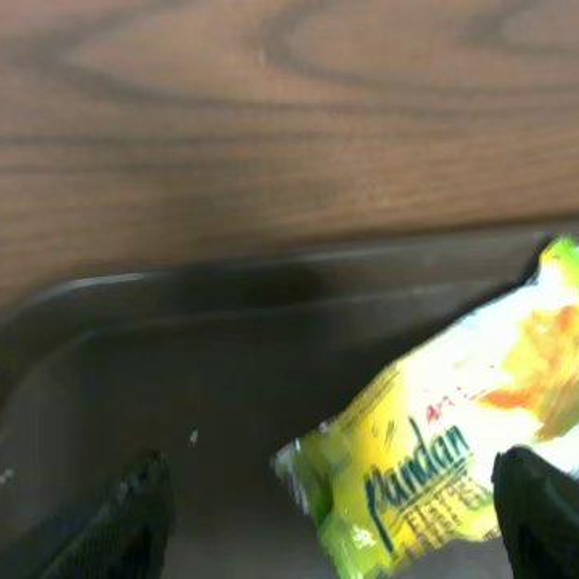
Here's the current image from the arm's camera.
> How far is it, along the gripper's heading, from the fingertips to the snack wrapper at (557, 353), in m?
0.070
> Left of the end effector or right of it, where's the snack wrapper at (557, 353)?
right
